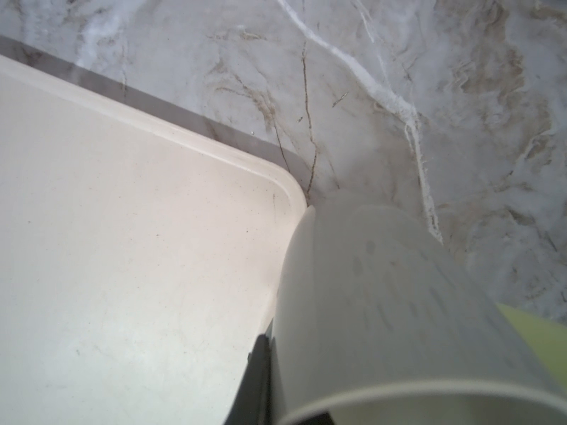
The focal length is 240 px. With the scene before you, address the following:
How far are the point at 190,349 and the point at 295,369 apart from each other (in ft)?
0.450

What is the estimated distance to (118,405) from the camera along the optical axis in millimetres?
167

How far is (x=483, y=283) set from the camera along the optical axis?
18.2cm

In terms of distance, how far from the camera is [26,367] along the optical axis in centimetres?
16.2

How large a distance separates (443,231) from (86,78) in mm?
273

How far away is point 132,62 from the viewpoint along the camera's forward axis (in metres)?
0.162

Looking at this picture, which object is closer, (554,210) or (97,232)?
(97,232)

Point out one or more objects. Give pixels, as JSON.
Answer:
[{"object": "pale grey mug", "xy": [403, 294]}]

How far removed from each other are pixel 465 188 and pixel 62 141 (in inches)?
11.35

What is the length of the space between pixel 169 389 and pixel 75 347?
71mm

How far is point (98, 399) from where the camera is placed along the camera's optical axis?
0.544 feet

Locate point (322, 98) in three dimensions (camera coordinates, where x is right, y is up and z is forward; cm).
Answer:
(2.8, 7.6, 17.1)

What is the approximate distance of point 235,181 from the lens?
16.6cm

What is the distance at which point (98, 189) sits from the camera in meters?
0.161

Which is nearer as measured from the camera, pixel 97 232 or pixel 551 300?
pixel 97 232

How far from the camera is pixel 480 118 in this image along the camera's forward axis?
0.178 metres

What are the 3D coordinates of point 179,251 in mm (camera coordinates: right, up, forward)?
(-73, -26, 166)
